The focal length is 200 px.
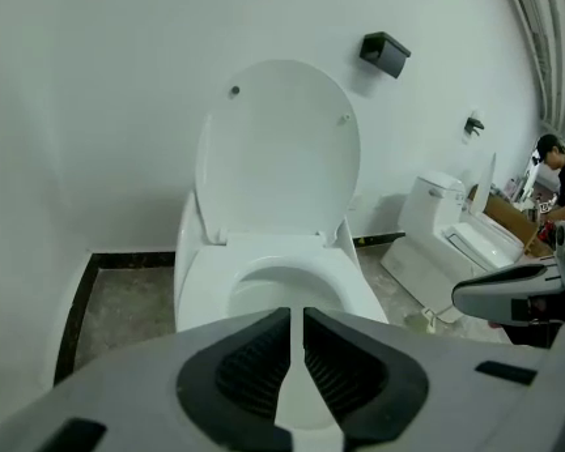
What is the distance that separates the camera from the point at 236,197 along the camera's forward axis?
41.3cm

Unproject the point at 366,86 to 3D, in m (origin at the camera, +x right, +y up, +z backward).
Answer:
(0.341, 0.568, -0.654)

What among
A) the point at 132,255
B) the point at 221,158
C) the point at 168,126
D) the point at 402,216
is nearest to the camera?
the point at 221,158

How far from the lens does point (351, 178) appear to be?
450 mm

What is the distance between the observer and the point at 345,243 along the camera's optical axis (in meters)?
0.484

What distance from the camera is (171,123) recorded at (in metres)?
0.534

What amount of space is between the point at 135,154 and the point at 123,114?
0.443 ft

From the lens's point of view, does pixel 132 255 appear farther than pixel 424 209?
No

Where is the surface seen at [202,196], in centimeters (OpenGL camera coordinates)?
(-16.3, 5.8, -38.4)

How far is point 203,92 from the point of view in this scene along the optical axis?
1.675 ft

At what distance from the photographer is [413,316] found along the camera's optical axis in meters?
0.801

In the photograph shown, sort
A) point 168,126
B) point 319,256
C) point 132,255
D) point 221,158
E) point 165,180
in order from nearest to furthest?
point 221,158
point 319,256
point 168,126
point 165,180
point 132,255

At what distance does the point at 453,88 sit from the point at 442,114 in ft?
0.603

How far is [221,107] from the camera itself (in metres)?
0.331

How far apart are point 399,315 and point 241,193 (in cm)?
95.8

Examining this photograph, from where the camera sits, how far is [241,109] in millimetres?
345

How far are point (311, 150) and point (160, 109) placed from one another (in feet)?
1.595

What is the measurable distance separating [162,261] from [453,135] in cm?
186.7

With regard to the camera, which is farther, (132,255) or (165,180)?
(132,255)

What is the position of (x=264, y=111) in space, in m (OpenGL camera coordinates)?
(-0.038, 0.230, -0.360)

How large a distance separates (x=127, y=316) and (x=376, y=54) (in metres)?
1.319

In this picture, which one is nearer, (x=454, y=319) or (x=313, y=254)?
(x=313, y=254)

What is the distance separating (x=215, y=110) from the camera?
1.080ft
